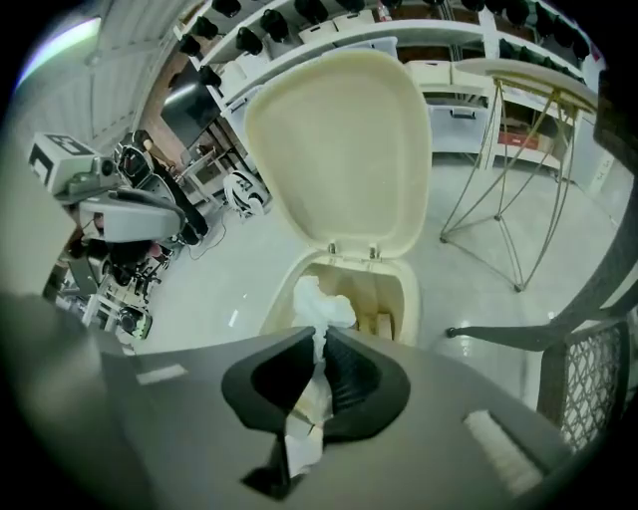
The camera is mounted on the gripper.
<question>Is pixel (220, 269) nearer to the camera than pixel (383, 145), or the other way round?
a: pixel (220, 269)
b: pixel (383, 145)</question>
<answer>b: pixel (383, 145)</answer>
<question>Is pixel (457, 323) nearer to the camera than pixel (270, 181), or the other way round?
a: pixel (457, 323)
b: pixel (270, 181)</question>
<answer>b: pixel (270, 181)</answer>
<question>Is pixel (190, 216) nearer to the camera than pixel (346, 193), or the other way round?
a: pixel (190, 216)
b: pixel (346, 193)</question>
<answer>b: pixel (346, 193)</answer>
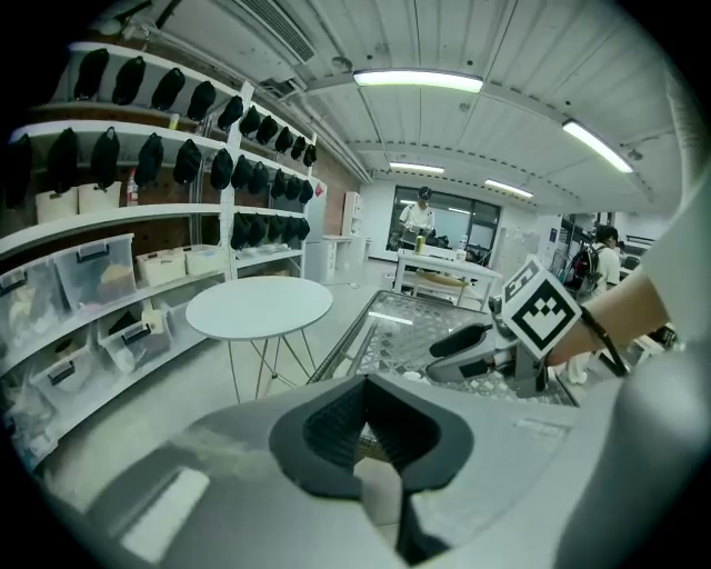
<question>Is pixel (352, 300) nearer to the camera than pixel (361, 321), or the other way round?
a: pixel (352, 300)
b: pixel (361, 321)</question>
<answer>b: pixel (361, 321)</answer>
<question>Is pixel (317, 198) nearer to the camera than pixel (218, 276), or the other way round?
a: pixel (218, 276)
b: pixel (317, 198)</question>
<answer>a: pixel (218, 276)</answer>
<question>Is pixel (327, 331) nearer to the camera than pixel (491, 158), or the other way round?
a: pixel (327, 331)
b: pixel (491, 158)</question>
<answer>a: pixel (327, 331)</answer>
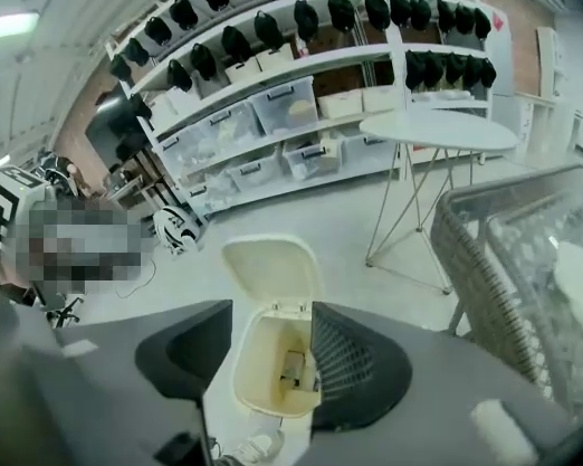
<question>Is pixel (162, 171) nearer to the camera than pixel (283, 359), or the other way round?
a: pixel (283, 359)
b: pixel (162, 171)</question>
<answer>a: pixel (283, 359)</answer>
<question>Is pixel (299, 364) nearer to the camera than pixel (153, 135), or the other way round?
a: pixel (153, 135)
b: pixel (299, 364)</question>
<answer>b: pixel (299, 364)</answer>
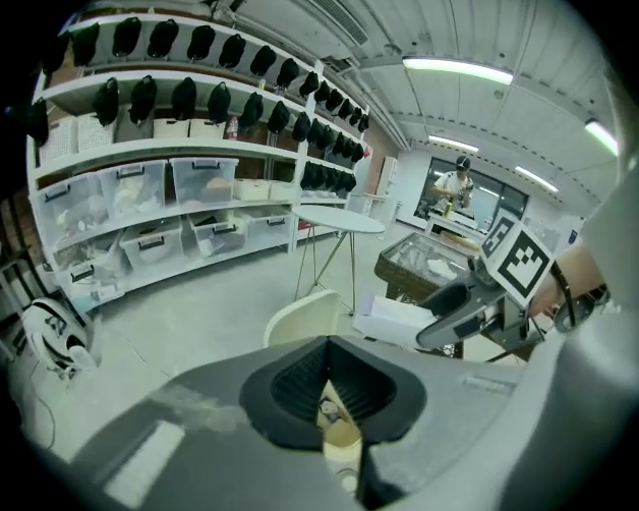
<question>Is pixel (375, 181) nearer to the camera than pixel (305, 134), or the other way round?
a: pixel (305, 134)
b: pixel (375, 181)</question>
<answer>a: pixel (305, 134)</answer>
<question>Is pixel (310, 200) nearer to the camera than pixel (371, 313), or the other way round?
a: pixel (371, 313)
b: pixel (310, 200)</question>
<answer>a: pixel (371, 313)</answer>
